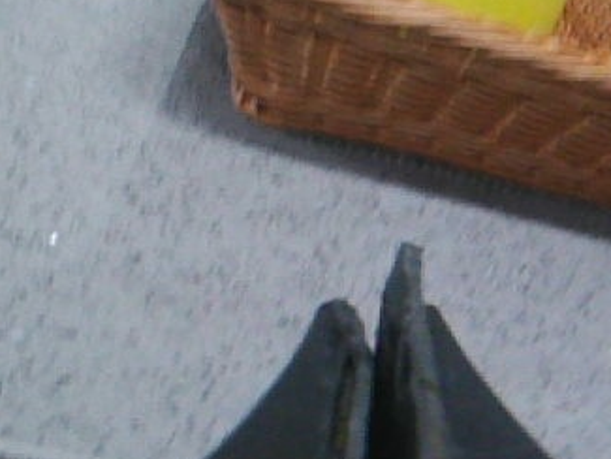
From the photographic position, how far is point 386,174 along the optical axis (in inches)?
12.69

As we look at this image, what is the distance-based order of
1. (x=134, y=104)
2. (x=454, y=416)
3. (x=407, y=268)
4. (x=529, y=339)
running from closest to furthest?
(x=454, y=416), (x=407, y=268), (x=529, y=339), (x=134, y=104)

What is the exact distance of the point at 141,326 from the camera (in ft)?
0.741

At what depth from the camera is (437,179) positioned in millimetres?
329

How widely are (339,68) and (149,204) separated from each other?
7.7 cm

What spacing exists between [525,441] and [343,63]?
0.225 m

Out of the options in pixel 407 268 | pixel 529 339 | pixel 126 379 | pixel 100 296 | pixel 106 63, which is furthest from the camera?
pixel 106 63

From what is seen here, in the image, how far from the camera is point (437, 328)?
101 millimetres

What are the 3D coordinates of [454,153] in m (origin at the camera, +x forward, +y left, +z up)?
(0.327, -0.053, 0.027)

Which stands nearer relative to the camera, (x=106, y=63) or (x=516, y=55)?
(x=516, y=55)

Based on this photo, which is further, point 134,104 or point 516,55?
point 134,104

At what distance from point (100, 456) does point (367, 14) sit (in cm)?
14.6

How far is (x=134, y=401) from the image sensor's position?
0.674 ft

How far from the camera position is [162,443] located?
0.198 meters

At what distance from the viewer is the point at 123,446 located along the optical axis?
19.4cm

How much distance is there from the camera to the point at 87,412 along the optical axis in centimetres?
19.9

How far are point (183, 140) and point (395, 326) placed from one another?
21.0cm

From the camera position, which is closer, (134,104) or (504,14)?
(134,104)

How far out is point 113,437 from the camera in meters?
0.196

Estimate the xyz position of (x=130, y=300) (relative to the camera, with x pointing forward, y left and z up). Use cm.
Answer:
(23.3, 4.2, -1.7)

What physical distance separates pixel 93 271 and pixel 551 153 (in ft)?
0.543

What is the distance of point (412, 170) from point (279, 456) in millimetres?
259

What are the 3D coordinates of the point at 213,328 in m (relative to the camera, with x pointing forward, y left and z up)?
(0.232, 0.022, -0.024)
